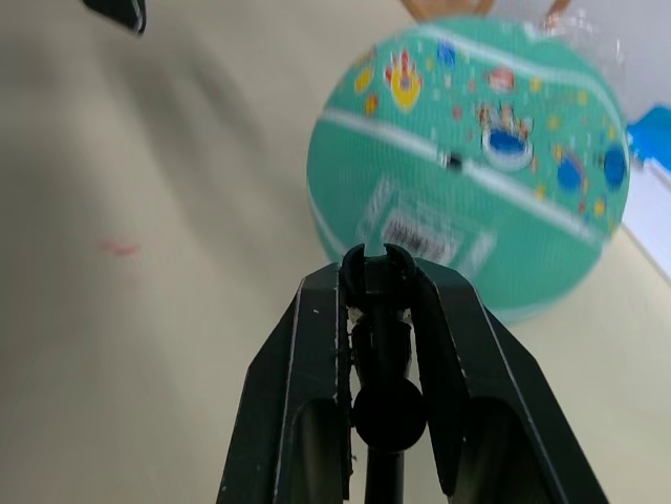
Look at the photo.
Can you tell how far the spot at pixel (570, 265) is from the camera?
I'd estimate 7.4 inches.
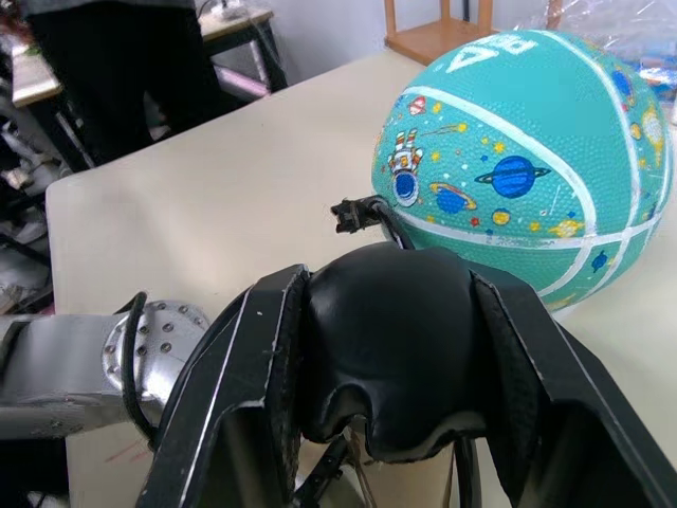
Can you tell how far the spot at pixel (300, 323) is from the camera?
I'd estimate 3.1 inches.
